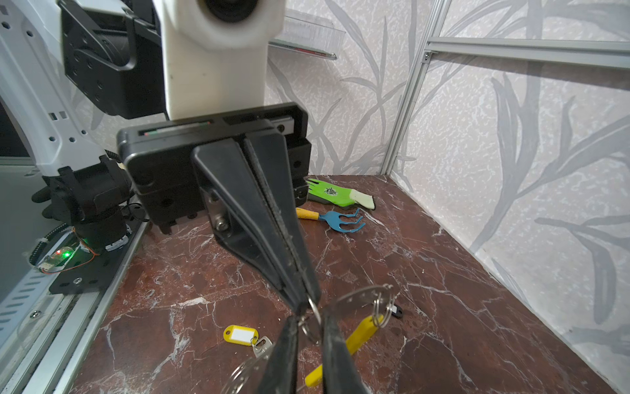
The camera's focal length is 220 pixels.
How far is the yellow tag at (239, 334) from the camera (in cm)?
31.4
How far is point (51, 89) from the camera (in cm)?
27.6
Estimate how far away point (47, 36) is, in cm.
17.2
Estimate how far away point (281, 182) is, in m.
0.10
